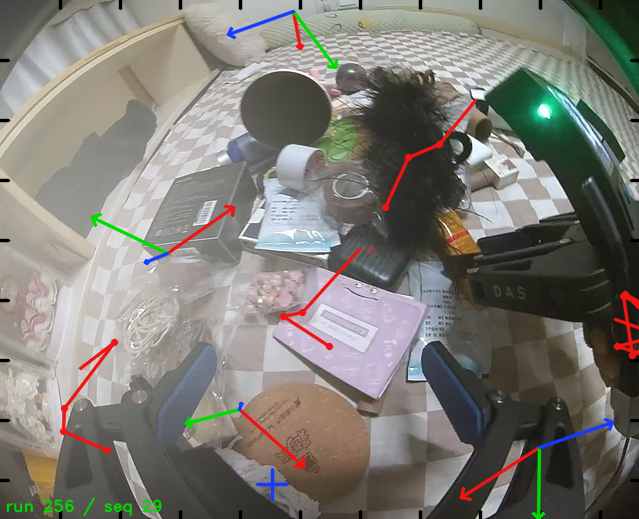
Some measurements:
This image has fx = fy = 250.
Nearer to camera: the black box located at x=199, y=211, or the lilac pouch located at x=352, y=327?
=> The lilac pouch.
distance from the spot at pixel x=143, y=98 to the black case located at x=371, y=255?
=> 961 millimetres.
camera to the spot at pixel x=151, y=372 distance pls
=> 160 millimetres.
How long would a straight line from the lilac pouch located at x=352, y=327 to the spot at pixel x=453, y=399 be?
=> 89 millimetres.
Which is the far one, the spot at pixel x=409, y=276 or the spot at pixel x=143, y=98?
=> The spot at pixel x=143, y=98.
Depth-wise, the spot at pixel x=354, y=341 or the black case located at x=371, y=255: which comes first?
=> The spot at pixel x=354, y=341.
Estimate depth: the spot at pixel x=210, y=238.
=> 189 millimetres.
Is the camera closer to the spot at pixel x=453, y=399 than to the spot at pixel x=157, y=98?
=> Yes.
